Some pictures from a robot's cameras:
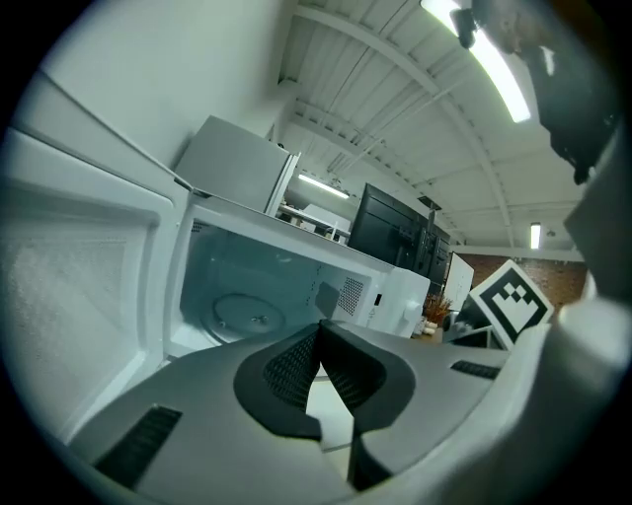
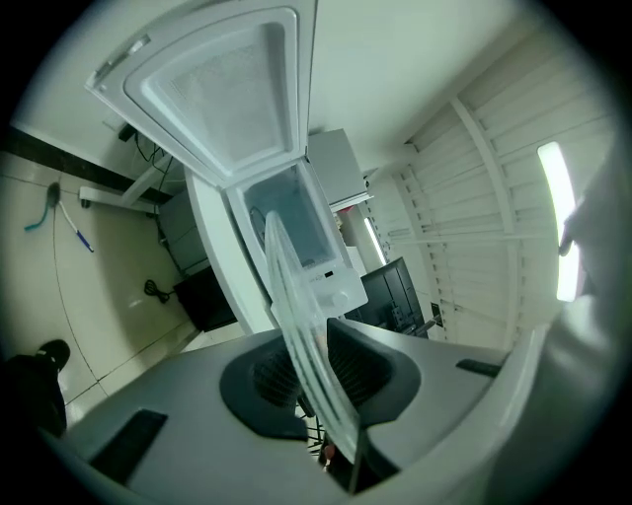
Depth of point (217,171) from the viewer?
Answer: 261 millimetres
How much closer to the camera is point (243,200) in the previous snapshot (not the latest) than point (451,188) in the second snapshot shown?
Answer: 804 millimetres
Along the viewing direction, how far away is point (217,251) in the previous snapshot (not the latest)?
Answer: 346 millimetres
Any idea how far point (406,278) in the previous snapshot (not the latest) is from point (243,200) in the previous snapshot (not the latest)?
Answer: 708 millimetres
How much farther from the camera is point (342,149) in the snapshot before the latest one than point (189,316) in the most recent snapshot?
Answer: 1323 millimetres
